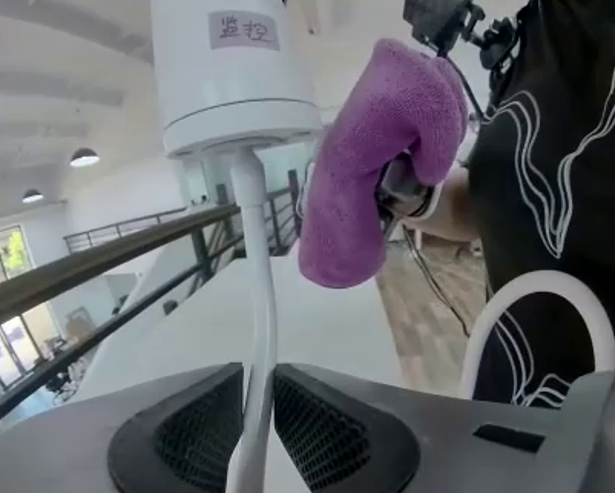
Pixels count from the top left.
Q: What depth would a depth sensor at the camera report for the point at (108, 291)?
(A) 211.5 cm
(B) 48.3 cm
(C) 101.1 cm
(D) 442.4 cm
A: (D) 442.4 cm
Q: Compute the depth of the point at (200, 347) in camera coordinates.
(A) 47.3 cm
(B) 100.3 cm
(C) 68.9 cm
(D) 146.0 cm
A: (A) 47.3 cm
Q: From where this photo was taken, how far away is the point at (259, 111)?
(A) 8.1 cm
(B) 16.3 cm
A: (A) 8.1 cm
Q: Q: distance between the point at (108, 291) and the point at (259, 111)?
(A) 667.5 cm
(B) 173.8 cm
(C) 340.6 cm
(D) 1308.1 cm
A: (A) 667.5 cm
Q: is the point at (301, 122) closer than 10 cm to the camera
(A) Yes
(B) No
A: (A) Yes
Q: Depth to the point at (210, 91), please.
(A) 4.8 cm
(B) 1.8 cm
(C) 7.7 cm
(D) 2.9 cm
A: (C) 7.7 cm
